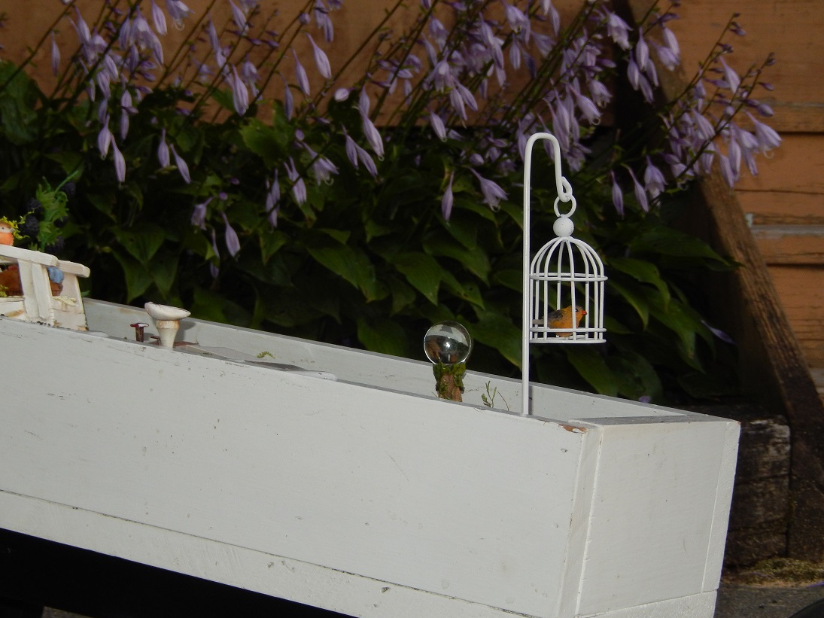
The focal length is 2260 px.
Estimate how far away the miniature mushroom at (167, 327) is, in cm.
120.3
